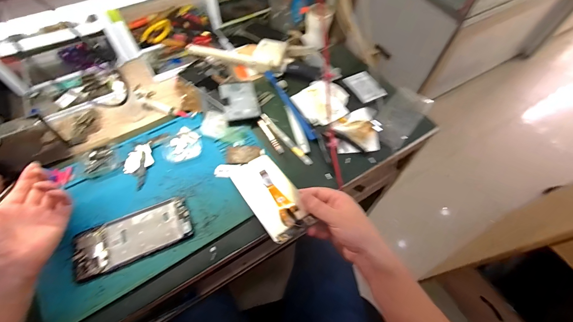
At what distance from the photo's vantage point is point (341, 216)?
37.4 centimetres

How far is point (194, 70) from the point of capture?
0.56 m

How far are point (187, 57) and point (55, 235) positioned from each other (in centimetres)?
43.3

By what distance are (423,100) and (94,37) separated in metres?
0.72

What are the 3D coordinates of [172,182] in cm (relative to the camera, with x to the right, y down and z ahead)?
(-19.0, 3.6, 45.6)

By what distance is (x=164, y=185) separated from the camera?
1.488 feet

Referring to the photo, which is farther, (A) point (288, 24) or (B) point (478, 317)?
(B) point (478, 317)

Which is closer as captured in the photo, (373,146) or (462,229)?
(373,146)

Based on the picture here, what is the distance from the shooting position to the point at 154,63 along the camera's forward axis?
0.60 meters

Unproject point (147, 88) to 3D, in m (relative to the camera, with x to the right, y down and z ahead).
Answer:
(-0.289, -0.150, 0.567)

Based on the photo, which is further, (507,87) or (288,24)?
(507,87)

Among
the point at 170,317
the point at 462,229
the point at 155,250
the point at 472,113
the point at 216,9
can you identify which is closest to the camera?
the point at 155,250

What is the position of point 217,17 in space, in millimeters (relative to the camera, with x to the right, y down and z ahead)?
(-160, -333, 636)

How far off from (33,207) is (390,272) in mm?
491

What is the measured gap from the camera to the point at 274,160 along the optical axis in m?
0.48

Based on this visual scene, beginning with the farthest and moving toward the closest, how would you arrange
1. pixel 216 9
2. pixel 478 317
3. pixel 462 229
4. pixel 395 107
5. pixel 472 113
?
pixel 472 113
pixel 462 229
pixel 478 317
pixel 216 9
pixel 395 107

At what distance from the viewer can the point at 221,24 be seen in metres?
0.65

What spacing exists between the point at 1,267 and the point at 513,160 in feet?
6.12

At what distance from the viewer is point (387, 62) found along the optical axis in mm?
1301

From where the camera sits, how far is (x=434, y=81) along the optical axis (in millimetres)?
1205

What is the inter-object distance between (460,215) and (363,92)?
3.613 feet

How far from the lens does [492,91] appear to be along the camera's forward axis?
174.0 centimetres

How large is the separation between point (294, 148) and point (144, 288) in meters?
0.32
